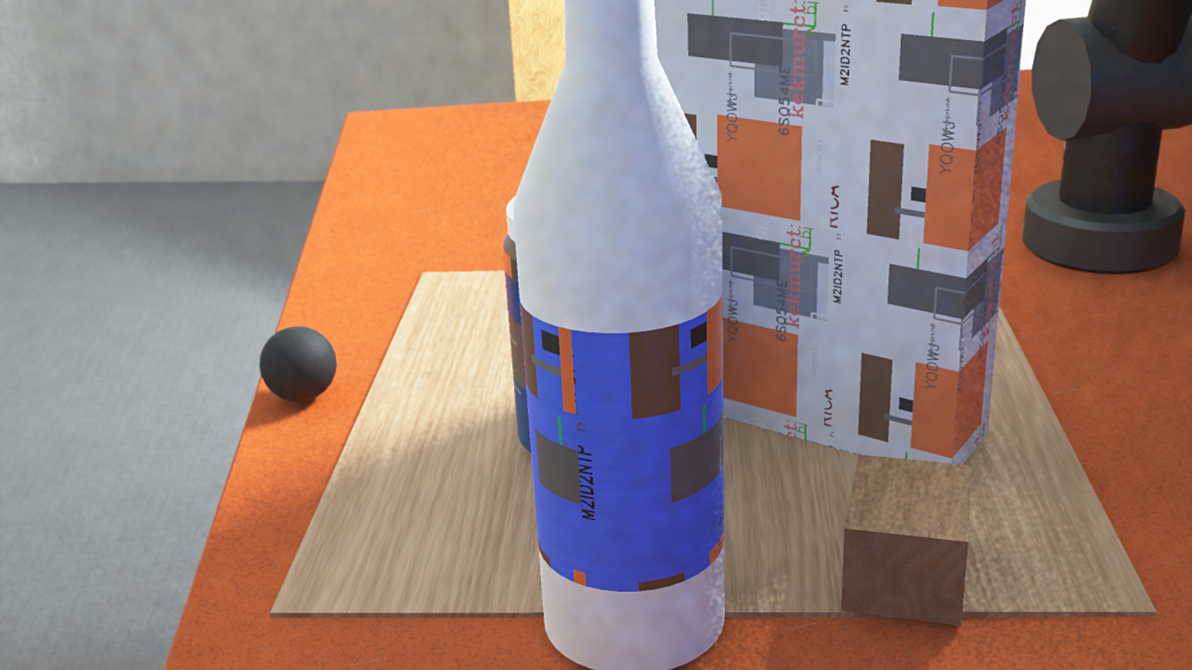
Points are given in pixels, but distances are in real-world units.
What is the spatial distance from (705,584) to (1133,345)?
378 mm

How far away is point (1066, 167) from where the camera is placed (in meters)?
0.892

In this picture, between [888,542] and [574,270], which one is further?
[888,542]

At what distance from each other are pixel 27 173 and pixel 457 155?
8.714 ft

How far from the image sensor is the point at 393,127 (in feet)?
4.129

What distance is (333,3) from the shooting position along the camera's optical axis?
3.175m

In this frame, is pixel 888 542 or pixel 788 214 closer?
pixel 888 542

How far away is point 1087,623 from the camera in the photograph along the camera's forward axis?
558 millimetres

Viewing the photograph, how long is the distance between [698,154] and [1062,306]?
441 millimetres

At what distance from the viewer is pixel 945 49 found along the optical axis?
576mm

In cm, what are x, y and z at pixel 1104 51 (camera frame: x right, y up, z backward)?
(31.1, 17.3, -82.8)

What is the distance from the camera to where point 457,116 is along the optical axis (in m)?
1.283

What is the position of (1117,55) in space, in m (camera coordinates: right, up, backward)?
(0.319, 0.171, -0.828)

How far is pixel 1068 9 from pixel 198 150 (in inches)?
82.12

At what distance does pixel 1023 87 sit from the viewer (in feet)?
4.221

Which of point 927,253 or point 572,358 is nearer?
point 572,358

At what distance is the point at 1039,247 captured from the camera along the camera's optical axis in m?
0.899
